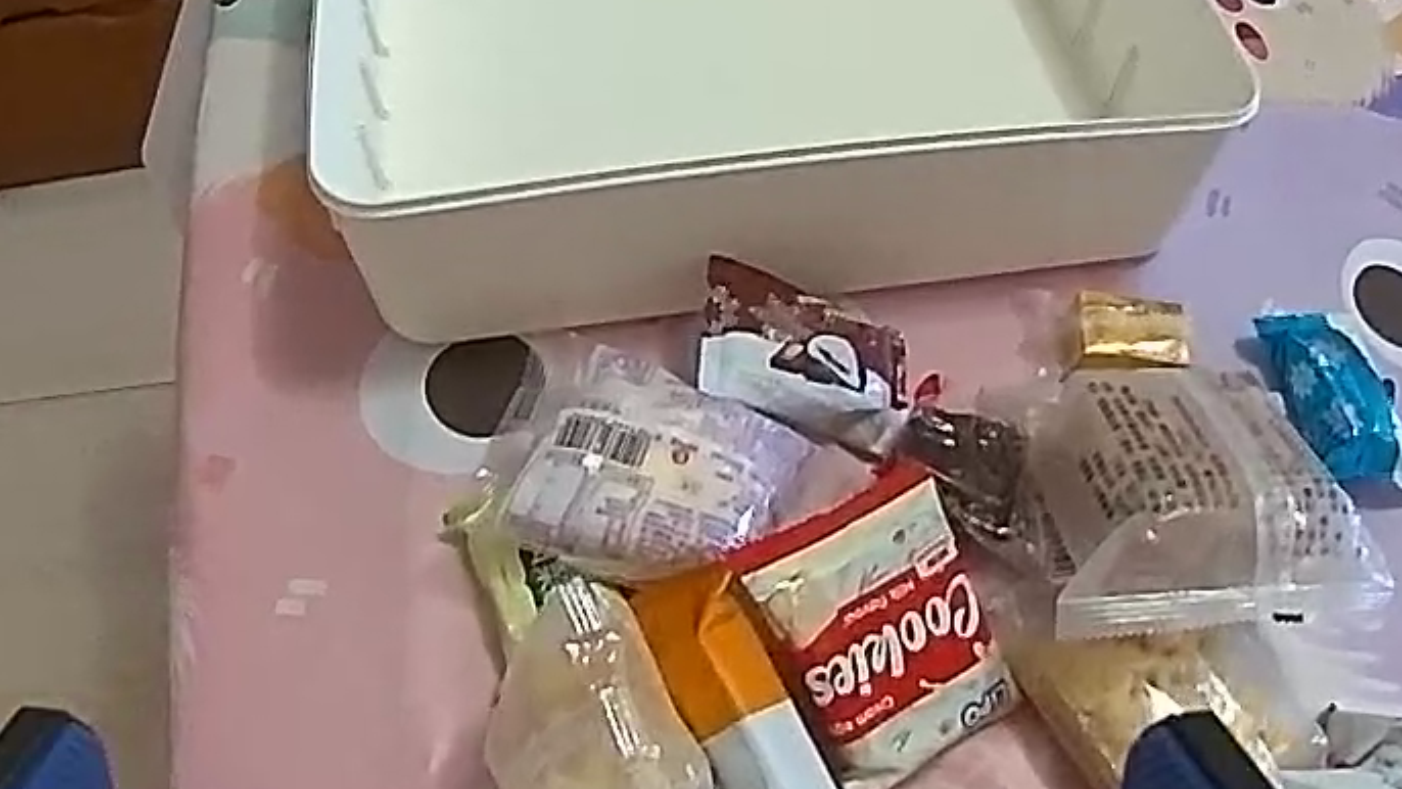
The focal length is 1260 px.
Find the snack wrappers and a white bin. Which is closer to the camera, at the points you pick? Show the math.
Snack wrappers: at (939, 624), depth ~ 34.2 cm
White bin: at (734, 9), depth ~ 52.4 cm
Compare the depths: 34.2 < 52.4
Closer: snack wrappers
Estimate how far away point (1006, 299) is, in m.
0.435
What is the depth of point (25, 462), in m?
1.178
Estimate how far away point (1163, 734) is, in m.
0.102
